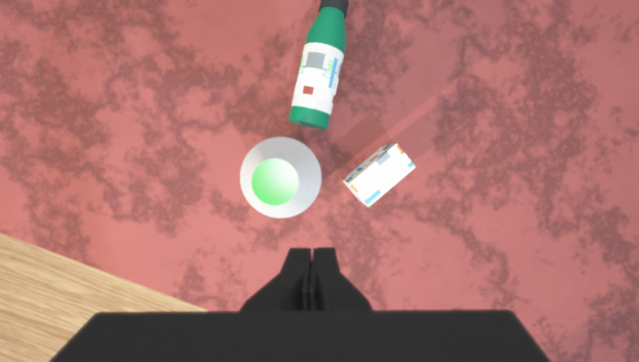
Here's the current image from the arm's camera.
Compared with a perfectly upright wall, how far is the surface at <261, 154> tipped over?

30 deg.

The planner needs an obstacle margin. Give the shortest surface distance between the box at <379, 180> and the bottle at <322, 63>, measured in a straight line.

56 mm.

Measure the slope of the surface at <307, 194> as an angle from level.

60 deg.

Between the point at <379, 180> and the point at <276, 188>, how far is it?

141 mm.

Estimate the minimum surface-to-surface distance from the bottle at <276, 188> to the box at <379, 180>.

31 mm.

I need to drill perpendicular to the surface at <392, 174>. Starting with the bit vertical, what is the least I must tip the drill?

0 deg.

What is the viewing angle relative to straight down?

5 deg.

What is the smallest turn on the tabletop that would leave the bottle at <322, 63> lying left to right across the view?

77 deg.

